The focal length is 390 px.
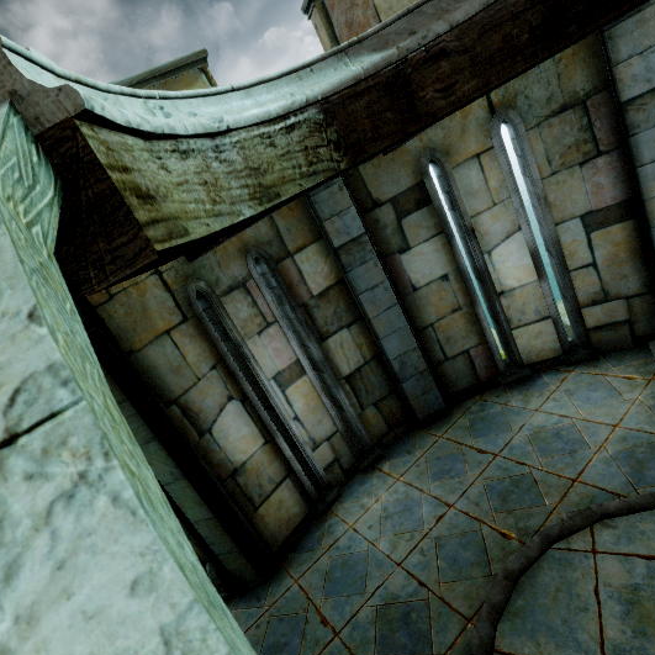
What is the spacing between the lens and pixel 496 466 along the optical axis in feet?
16.2

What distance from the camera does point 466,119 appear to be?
5174 mm

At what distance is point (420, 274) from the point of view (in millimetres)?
5825

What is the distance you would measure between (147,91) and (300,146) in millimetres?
899

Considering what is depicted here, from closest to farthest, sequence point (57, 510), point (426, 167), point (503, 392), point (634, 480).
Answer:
1. point (57, 510)
2. point (634, 480)
3. point (426, 167)
4. point (503, 392)

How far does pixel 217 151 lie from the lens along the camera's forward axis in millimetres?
1940

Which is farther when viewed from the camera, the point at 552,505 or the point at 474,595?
the point at 552,505

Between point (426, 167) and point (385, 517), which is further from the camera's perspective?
point (426, 167)

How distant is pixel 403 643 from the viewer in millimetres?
3549

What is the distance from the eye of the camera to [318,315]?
5585mm

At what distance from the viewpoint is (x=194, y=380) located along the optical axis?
4592mm

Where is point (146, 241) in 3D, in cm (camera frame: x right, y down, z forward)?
(-55, -26, 117)

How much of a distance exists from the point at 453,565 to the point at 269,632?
7.12 feet

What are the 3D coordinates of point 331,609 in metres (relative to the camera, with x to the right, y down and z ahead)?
(0.03, 3.07, 4.15)

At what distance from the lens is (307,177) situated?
2390 millimetres

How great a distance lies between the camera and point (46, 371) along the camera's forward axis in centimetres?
68

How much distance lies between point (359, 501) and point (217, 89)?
5.08 meters

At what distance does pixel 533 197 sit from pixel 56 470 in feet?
20.0

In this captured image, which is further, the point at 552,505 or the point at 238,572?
the point at 238,572

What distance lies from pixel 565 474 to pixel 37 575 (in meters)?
5.09

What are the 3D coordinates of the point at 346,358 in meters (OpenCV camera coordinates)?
(0.26, 0.46, 5.81)

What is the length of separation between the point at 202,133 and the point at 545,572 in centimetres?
439

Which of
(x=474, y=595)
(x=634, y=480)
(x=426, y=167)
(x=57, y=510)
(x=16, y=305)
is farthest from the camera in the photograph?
(x=426, y=167)
